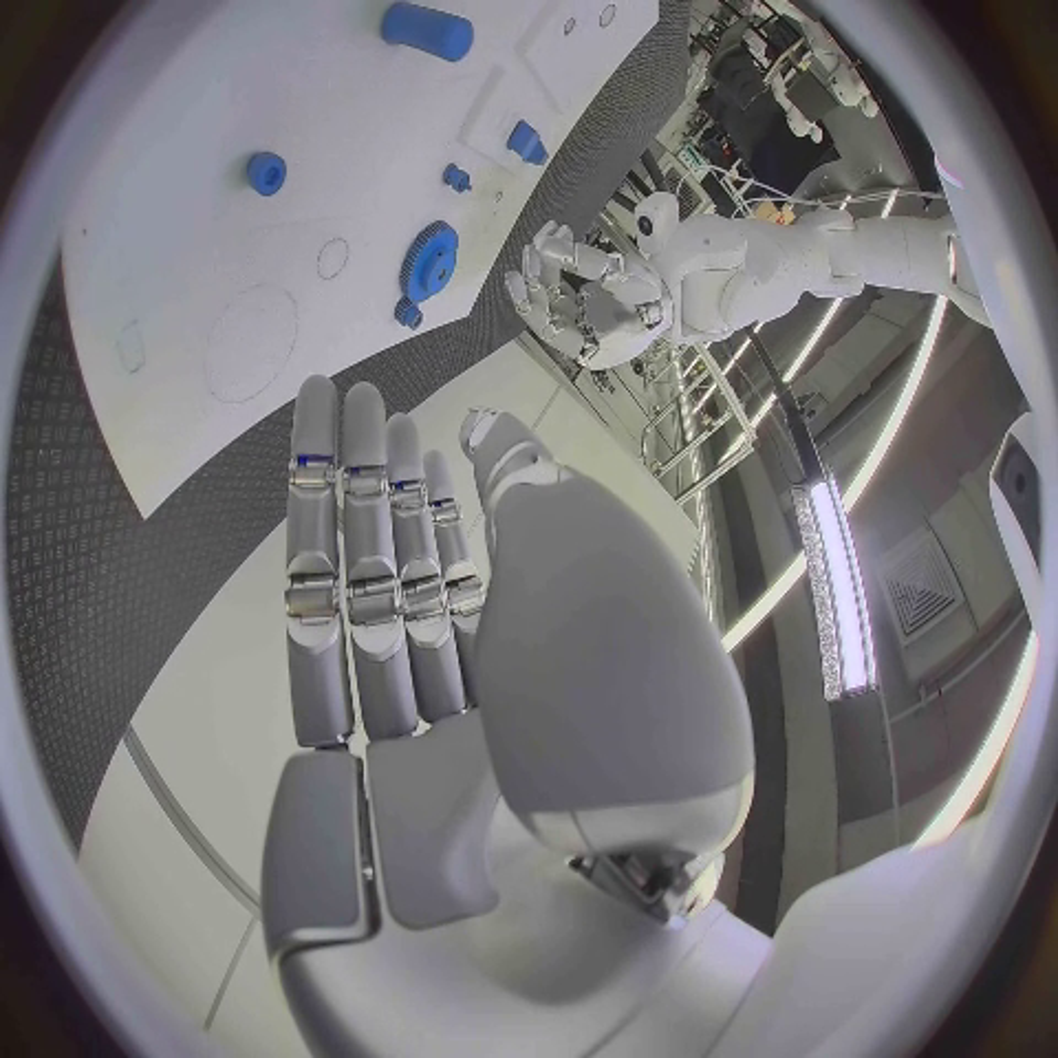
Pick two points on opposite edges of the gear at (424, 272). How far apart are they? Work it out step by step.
True size: about 5.6 cm
Opposite edges: (412, 298), (447, 227)
Size in pixels = sqrt((447 - 412)^2 + (298 - 227)^2) = 79 px
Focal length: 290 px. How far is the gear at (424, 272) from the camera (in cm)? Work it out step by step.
Depth = focal length * true size / size in pixels = 290 * 5.6 / 79 = 20.6 cm
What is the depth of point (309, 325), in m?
0.149
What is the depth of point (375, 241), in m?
0.149
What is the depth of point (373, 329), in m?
0.215
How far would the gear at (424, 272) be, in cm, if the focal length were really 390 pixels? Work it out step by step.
Depth = focal length * true size / size in pixels = 390 * 5.6 / 79 = 27.6 cm
